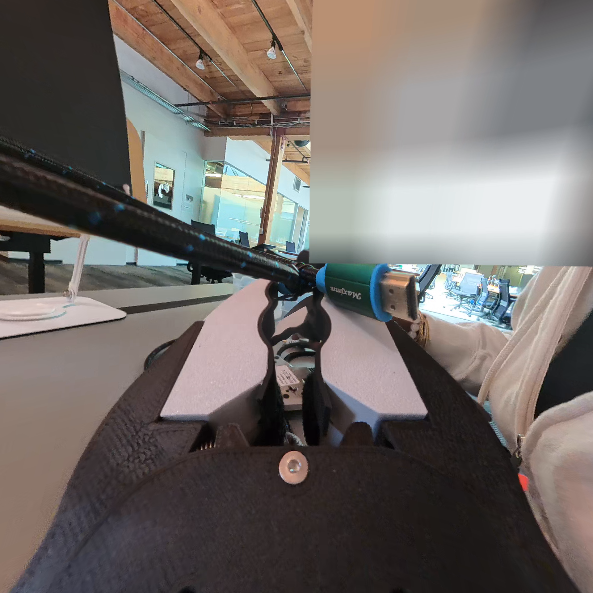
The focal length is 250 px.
The range from the camera to the white stand at 48,311 is 40.3 cm.
Looking through the camera, the spot at pixel 199,318 is about 53.7 cm away.
The estimated distance from the white stand at 48,311 to the grey table at 64,401 is 25.8 cm.
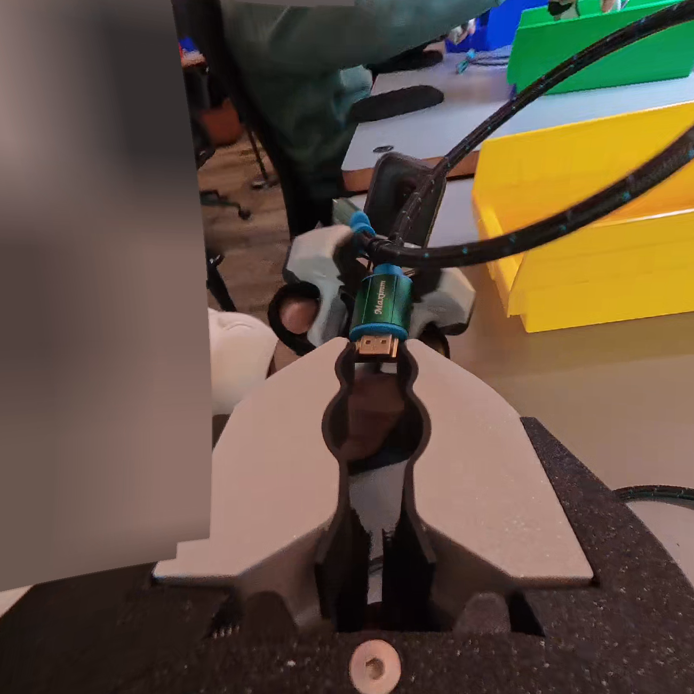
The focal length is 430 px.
The range from the camera to the green plug at 380,303 is 14.0 cm.
Looking through the camera, the grey table at 647,414 is about 28.0 cm away.
The estimated distance from the grey table at 647,414 to the green bin at 634,65 is 69.2 cm.
